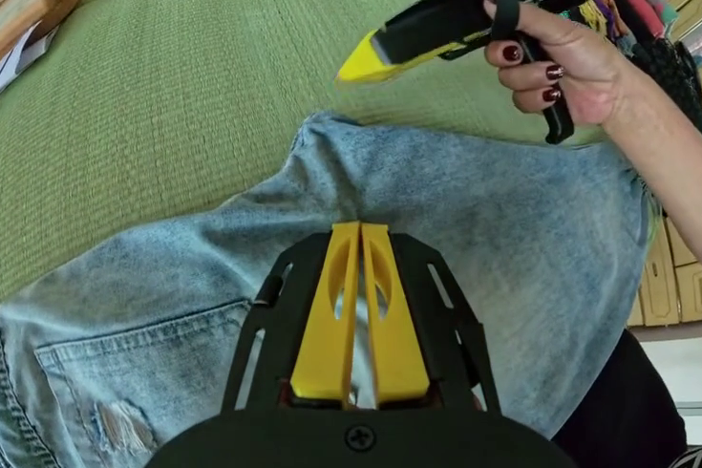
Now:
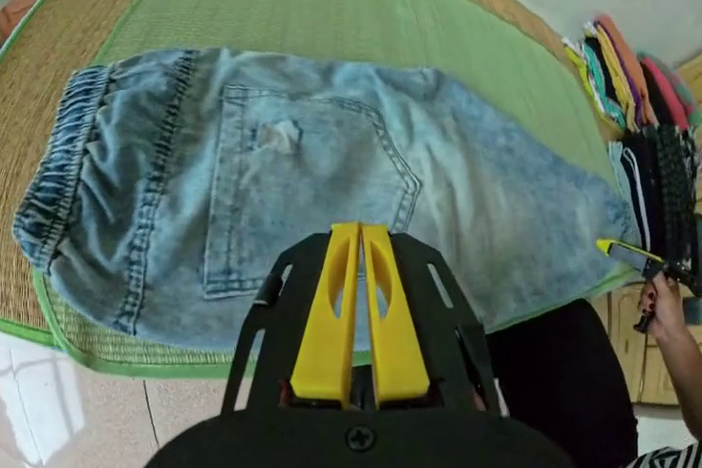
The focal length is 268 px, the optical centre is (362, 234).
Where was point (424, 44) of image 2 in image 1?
[301, 58]
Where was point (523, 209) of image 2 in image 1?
[522, 288]
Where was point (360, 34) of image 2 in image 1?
[189, 101]
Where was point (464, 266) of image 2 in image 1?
hidden
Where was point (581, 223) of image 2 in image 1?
[599, 237]
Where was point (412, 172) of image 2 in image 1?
hidden
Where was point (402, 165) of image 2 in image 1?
hidden
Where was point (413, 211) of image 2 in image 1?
hidden
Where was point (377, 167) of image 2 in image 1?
hidden
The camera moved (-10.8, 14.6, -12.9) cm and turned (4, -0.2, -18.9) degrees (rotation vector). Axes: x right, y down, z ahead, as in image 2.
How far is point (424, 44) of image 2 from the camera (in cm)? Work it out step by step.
Match in image 1: (301, 58)
Lens distortion: too large to triangulate
Estimated depth ≈ 38.1 cm
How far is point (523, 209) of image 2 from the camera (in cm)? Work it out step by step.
Match in image 1: (522, 288)
Lens distortion: too large to triangulate
Estimated depth ≈ 34.2 cm
